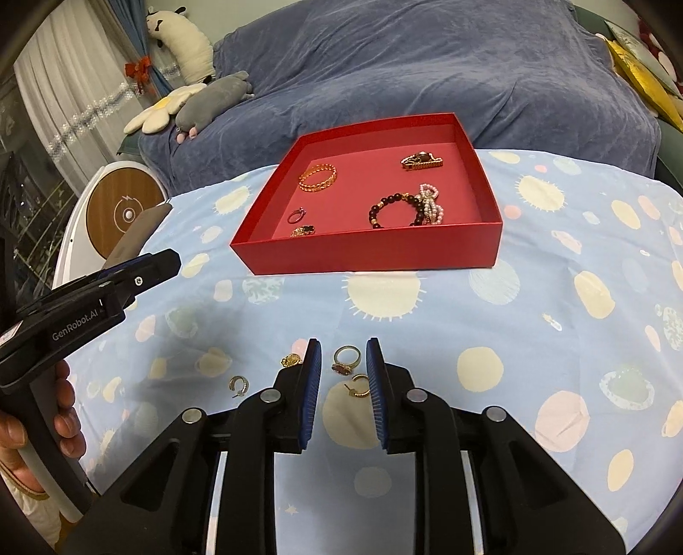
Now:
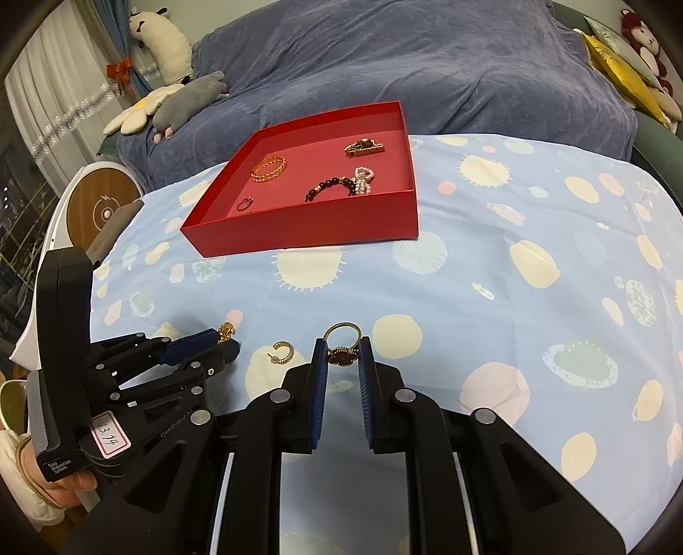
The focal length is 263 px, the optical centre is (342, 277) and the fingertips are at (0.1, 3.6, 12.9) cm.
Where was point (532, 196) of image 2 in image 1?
[585, 222]
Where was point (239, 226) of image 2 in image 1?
[304, 245]
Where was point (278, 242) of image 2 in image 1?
[345, 264]
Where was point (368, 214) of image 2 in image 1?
[448, 242]
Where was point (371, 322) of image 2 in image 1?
[455, 355]
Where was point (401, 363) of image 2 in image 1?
[484, 394]
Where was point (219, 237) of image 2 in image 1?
[276, 255]
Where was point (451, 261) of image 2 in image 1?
[523, 290]
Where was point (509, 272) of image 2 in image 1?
[573, 303]
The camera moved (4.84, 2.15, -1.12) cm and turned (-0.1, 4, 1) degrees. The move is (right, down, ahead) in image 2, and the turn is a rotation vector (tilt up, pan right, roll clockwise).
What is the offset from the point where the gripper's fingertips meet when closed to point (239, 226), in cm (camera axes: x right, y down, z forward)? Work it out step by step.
In image 1: (304, 245)
Lens distortion: too large to triangulate
Depth by eye ≈ 22.8 cm
Right of the camera ≈ -9.5 cm
Down from the camera ≈ -4.7 cm
From the fingertips = (right, down, depth) − fingertips = (-9.5, -4.7, 22.8) − (0.1, 3.6, 12.9) = (-9.6, -8.3, 9.9) cm
Between the fingers? no
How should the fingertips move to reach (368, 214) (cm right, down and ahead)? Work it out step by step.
In image 1: (448, 242)
Lens distortion: too large to triangulate
Depth by eye ≈ 20.2 cm
Right of the camera = (x − centre x) × depth ÷ focal length = (368 − 342) × 20.2 ÷ 263 = 2.0 cm
Down from the camera = (y − centre y) × depth ÷ focal length = (214 − 277) × 20.2 ÷ 263 = -4.8 cm
From the fingertips = (right, down, depth) − fingertips = (2.0, -4.8, 20.2) − (0.1, 3.6, 12.9) = (1.9, -8.4, 7.3) cm
Between the fingers? no
